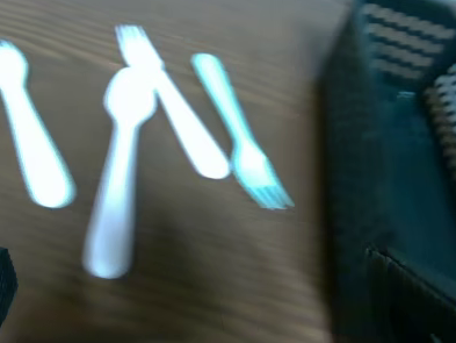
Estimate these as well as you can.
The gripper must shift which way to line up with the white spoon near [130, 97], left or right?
Easy: left.
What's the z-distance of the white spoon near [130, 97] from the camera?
Around 28.5 cm.
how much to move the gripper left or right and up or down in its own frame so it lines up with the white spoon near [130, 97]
Go 4.1 cm left and 2.8 cm down.
